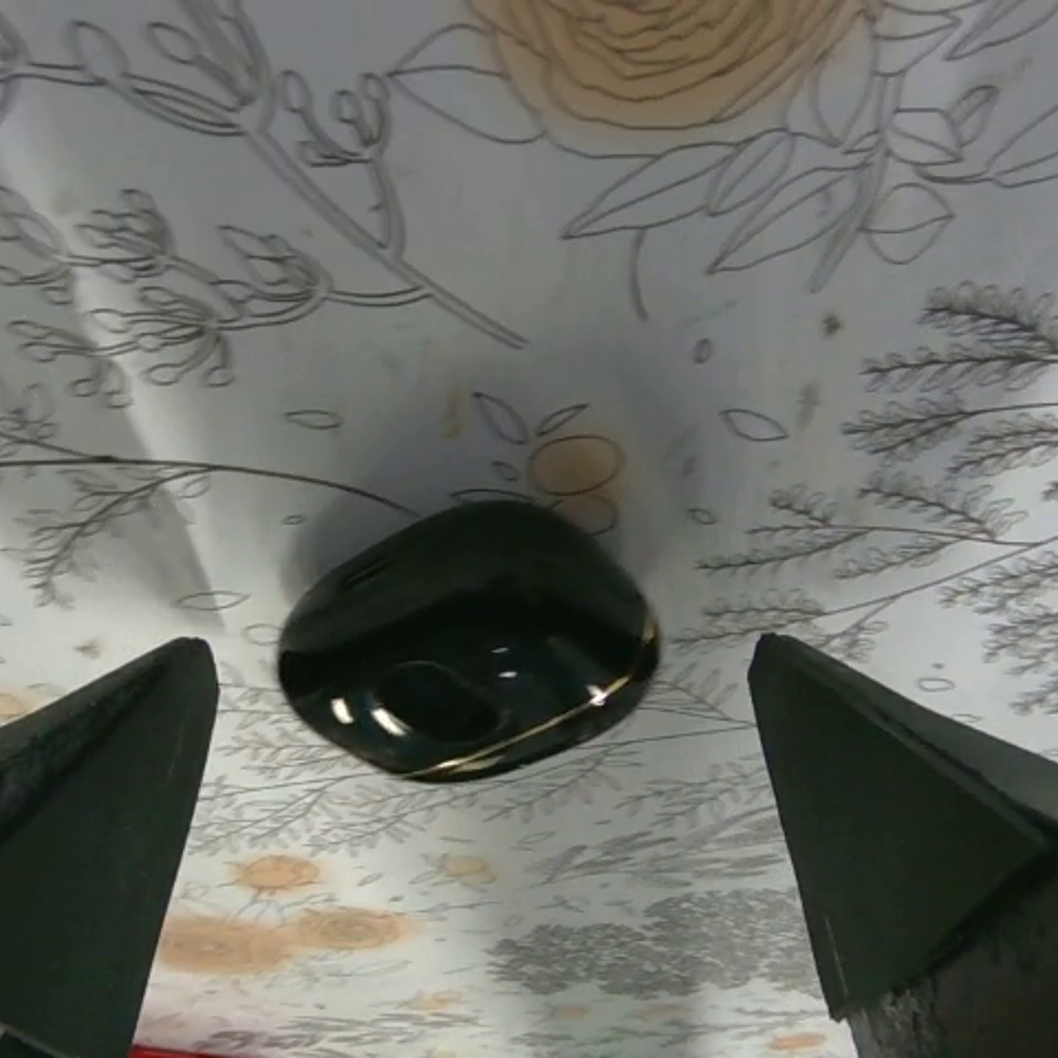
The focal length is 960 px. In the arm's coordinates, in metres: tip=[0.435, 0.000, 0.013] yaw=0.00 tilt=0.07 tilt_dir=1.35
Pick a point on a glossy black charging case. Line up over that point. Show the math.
Glossy black charging case: pixel (468, 651)
Going straight down, the gripper lands at: (482, 656)
Gap right in the picture ≈ -0.002 m
Gap up in the picture ≈ 0.018 m
Picture right, in the arm's axes = (cos(yaw), sin(yaw)) = (cos(0.00), sin(0.00)) = (1.000, 0.000)
Picture up, in the arm's axes = (-sin(yaw), cos(yaw)) = (0.000, 1.000)
Move = gap right × picture right + gap up × picture up = -0.002 × (1.000, 0.000) + 0.018 × (0.000, 1.000) = (-0.002, 0.018) m
Goal = tip + move = (0.435, 0.000) + (-0.002, 0.018) = (0.433, 0.018) m
Length of the move = √((-0.002)² + 0.018²) = 0.018 m
Lined up before the move (within 0.02 m)? 0.018 < 0.02, so yes
